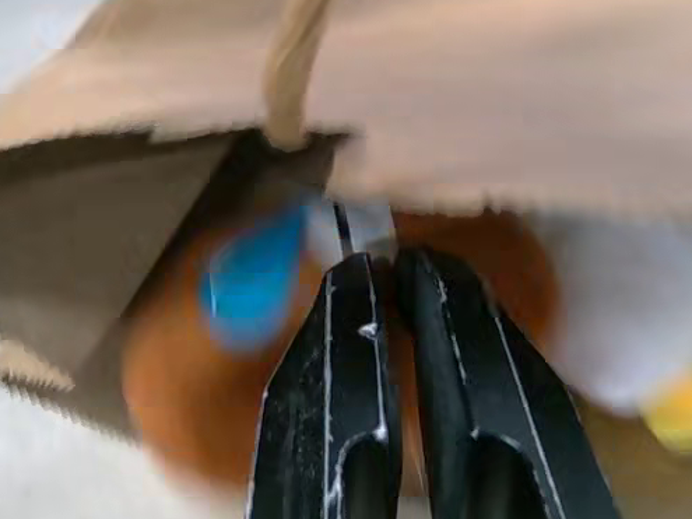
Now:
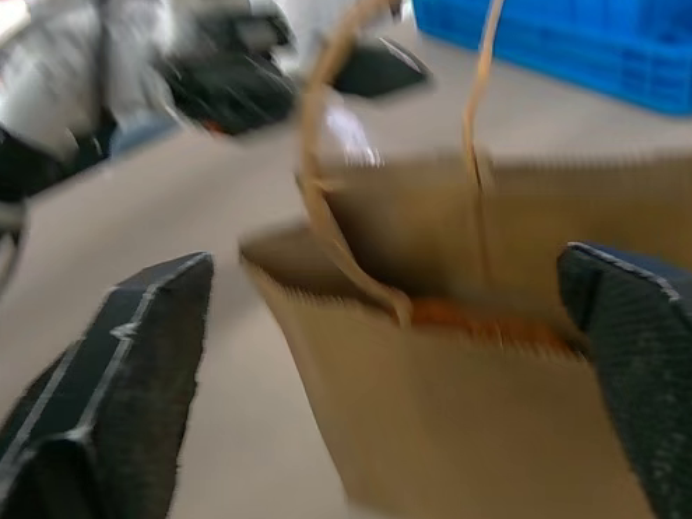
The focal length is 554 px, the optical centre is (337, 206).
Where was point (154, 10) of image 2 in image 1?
out of view
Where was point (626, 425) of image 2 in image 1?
on the gripper
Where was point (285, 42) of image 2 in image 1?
out of view
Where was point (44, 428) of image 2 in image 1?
on the gripper
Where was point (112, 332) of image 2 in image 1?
on the gripper
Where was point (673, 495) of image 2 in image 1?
on the gripper
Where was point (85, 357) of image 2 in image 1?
on the gripper
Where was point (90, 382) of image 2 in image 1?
on the gripper
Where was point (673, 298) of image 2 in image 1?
on the gripper
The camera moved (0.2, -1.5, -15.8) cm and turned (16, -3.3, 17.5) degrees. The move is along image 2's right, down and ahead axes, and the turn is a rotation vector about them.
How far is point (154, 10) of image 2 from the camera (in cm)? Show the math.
Same point in image 1: out of view, so can't triangulate
Estimated depth ≈ 32.2 cm
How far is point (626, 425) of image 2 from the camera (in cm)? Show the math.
Same point in image 1: it moves with the camera, so can't triangulate
Estimated depth ≈ 8.0 cm
